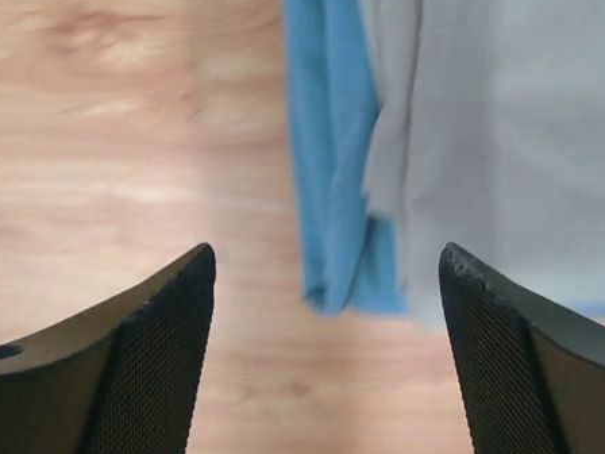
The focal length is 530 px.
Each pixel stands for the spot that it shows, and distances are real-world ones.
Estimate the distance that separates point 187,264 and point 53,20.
About 184 mm
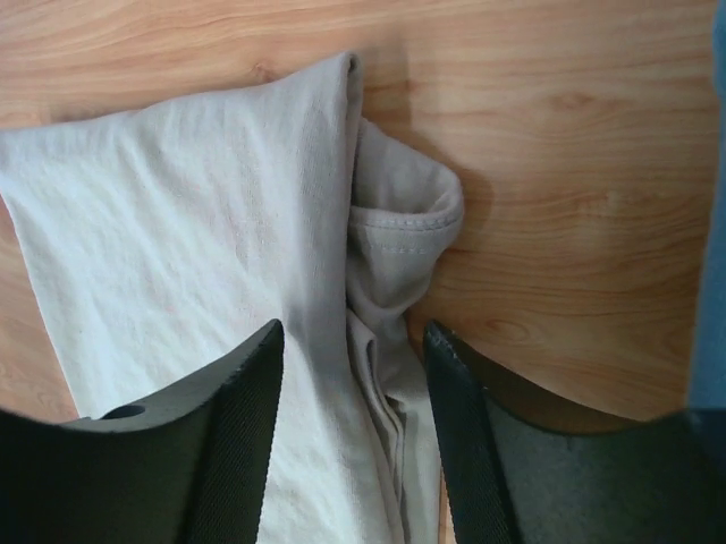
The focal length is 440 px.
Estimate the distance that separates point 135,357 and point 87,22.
About 162 mm
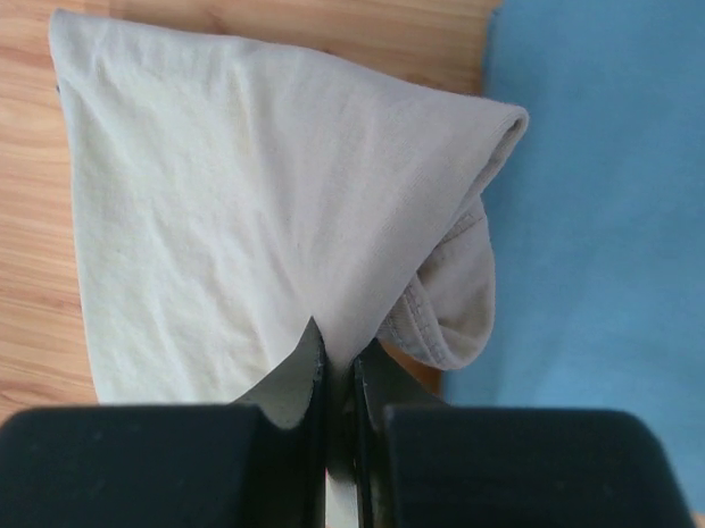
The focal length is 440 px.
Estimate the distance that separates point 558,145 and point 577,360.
About 95 mm
